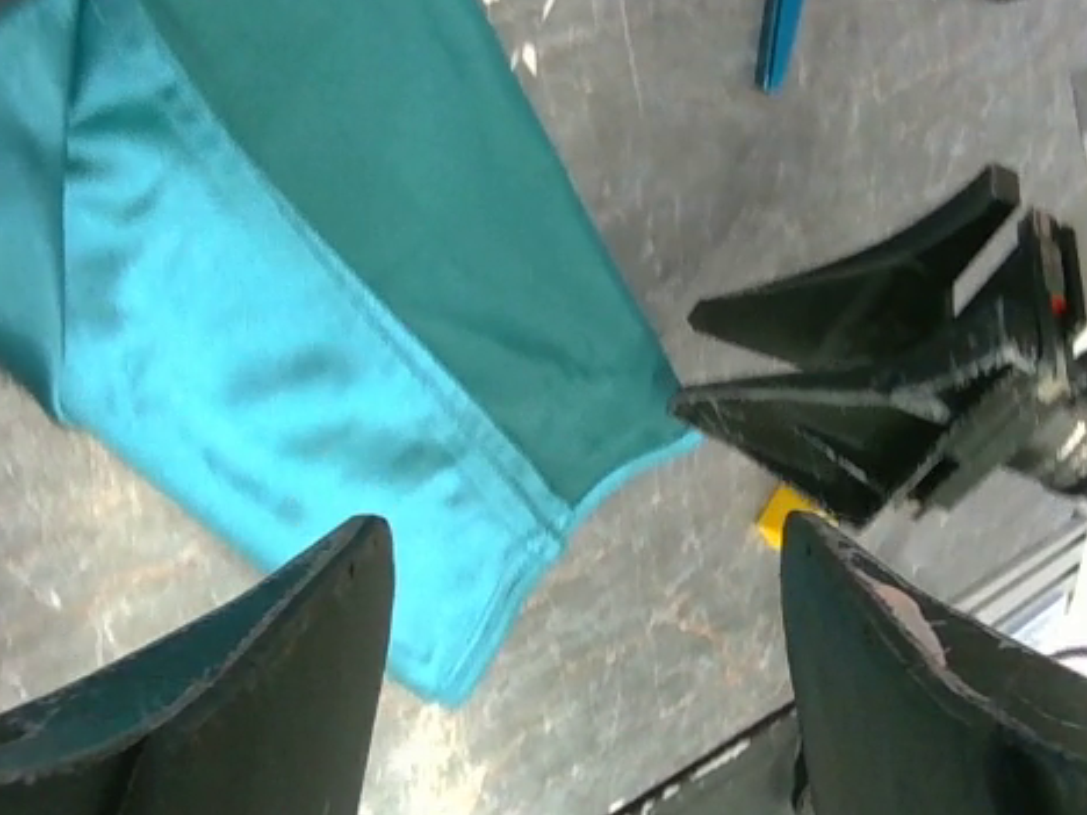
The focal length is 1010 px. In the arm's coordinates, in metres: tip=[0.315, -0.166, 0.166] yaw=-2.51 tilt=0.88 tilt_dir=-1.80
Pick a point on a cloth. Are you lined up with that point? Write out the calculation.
Cloth: pixel (212, 186)
Going straight down, the gripper lands at: (183, 326)
Gap right in the image: about 0.013 m
Gap up in the image: about 0.033 m
Image right, in the arm's axes = (cos(yaw), sin(yaw)) = (cos(-2.51), sin(-2.51)) = (-0.807, -0.590)
Image up, in the arm's axes = (-sin(yaw), cos(yaw)) = (0.590, -0.807)
Move = gap right * image right + gap up * image up = 0.013 * (-0.807, -0.590) + 0.033 * (0.590, -0.807) = (0.009, -0.034) m
New position = tip + move = (0.315, -0.166) + (0.009, -0.034) = (0.324, -0.200) m
Length of the move = sqrt(0.009^2 + (-0.034)^2) = 0.035 m
Lined up (within 0.02 m)? 0.035 >= 0.02, so no
